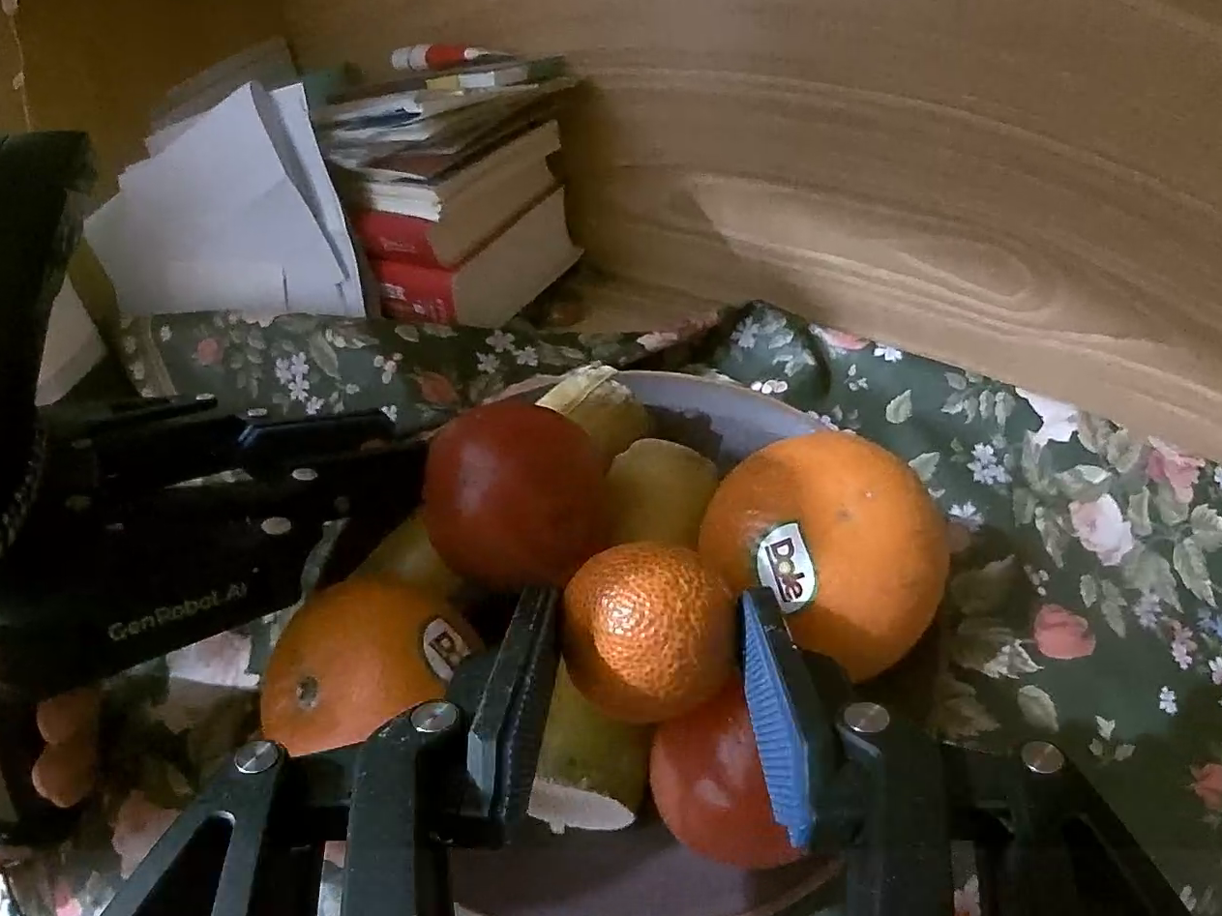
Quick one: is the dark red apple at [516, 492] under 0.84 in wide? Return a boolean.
false

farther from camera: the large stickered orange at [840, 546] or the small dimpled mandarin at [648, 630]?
the large stickered orange

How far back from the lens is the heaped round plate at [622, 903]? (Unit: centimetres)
~11.3 cm

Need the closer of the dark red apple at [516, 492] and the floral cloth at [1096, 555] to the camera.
the dark red apple

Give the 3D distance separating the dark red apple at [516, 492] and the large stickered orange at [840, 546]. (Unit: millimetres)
~73 mm

